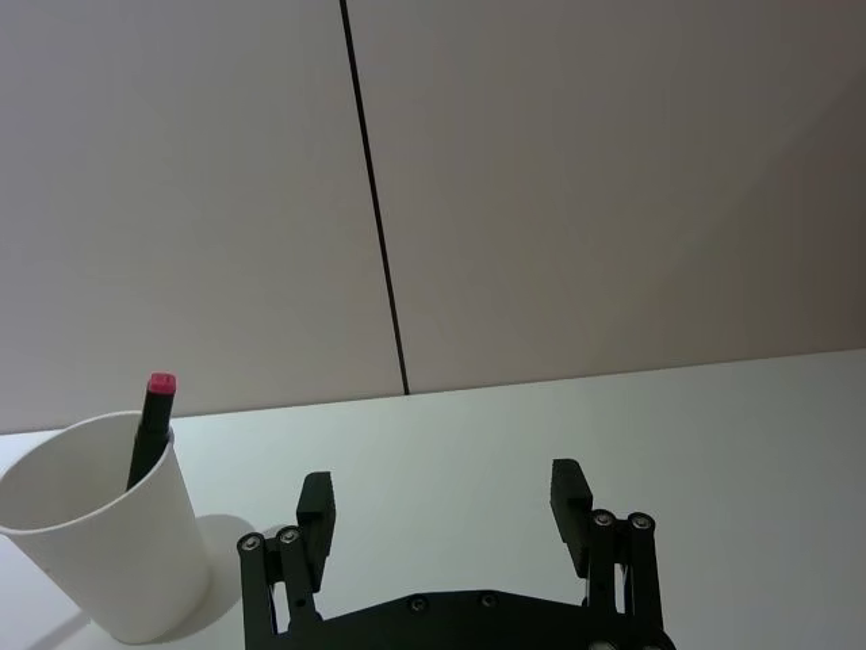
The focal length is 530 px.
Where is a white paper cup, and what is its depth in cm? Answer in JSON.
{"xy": [125, 554], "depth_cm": 26.6}
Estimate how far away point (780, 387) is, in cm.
45.2
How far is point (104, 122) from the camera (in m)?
0.37
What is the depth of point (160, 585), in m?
0.29
